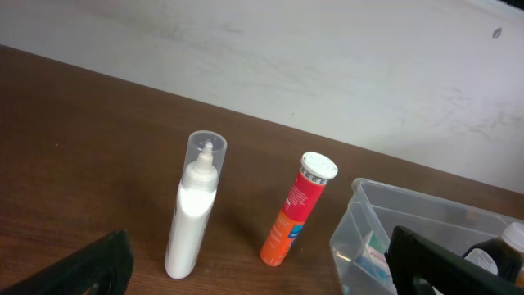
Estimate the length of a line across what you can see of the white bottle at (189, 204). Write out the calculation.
Actual size ≈ 2.6 cm
Opposite edges: (177, 201), (210, 209)
Apparent size = √((210 - 177)² + (209 - 201)²) = 34 px
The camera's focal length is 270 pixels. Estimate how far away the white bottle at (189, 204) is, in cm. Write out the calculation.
Depth = focal length · actual size / apparent size = 270 · 2.6 / 34 = 20.6 cm
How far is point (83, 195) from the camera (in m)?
0.293
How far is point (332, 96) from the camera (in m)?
0.615
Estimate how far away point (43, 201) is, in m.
0.272
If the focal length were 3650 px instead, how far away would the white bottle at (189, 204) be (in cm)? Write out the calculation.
Depth = focal length · actual size / apparent size = 3650 · 2.6 / 34 = 279.1 cm
